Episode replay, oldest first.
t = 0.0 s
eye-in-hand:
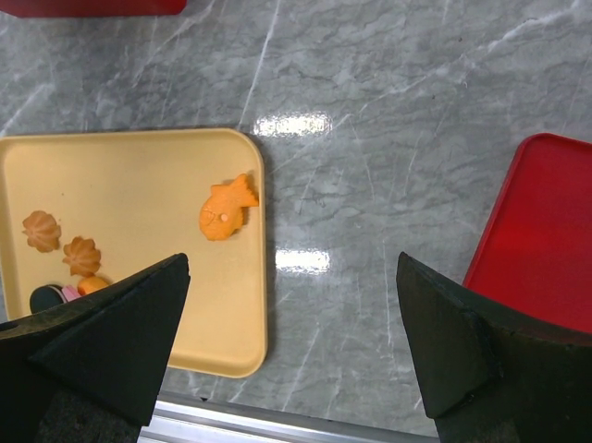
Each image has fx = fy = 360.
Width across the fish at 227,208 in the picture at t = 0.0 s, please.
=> ~54 millimetres
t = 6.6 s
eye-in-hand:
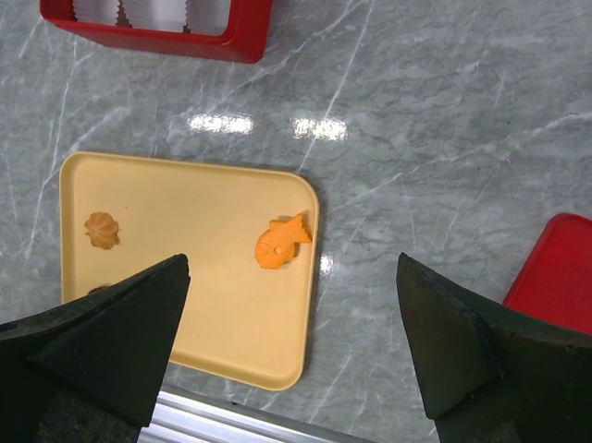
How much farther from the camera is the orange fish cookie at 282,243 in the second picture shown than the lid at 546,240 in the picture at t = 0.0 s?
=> 83 millimetres
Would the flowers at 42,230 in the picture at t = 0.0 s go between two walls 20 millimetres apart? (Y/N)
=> N
